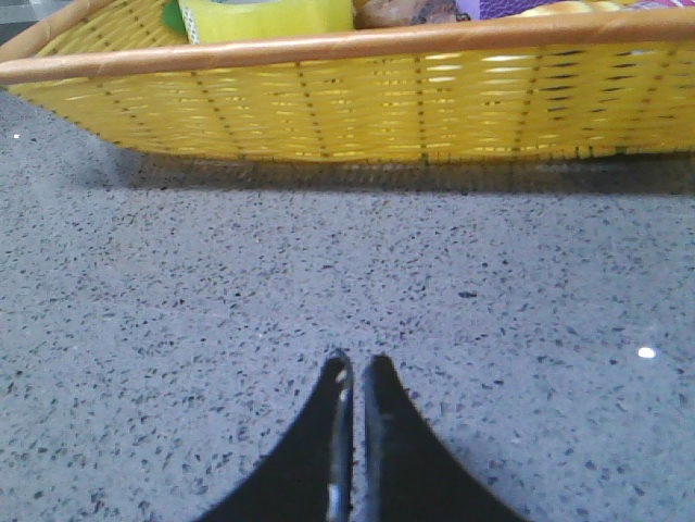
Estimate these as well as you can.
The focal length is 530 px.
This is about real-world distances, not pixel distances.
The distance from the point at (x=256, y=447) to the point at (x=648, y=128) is 18.6 cm.
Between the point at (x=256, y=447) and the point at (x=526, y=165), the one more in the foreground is the point at (x=256, y=447).
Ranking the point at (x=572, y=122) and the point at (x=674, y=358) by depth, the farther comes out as the point at (x=572, y=122).
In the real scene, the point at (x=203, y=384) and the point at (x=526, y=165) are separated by 17.0 cm, point to point.
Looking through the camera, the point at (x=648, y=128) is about 21.0 cm away.
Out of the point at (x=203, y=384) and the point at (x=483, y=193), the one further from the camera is the point at (x=483, y=193).
